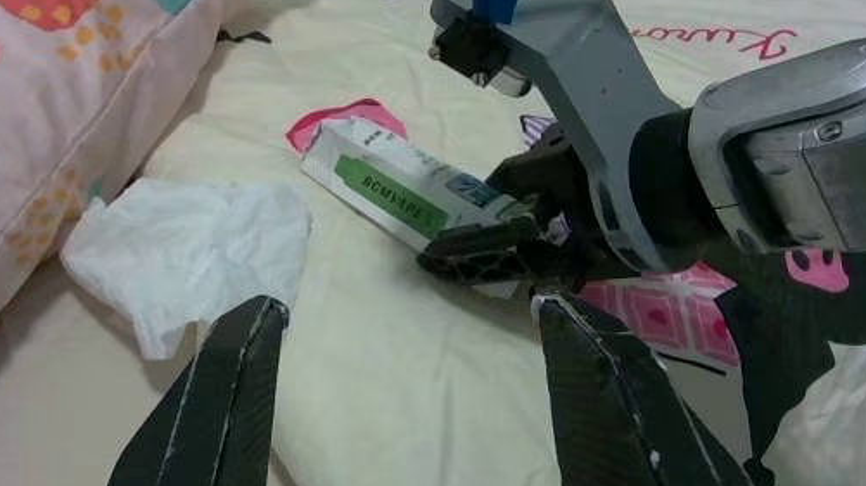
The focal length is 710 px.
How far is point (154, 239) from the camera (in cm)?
33.5
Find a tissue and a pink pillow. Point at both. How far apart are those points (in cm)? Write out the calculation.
Tissue: pixel (175, 253), depth: about 32.7 cm
Pink pillow: pixel (2, 45), depth: about 32.9 cm
Difference across the image: about 12.8 cm
Depth difference = 32.9 - 32.7 = 0.2 cm
Distance = sqrt(difference across the image^2 + depth difference^2) = sqrt(12.8^2 + 0.2^2) = 12.8 cm
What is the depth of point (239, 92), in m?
0.459
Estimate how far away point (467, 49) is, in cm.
23.7
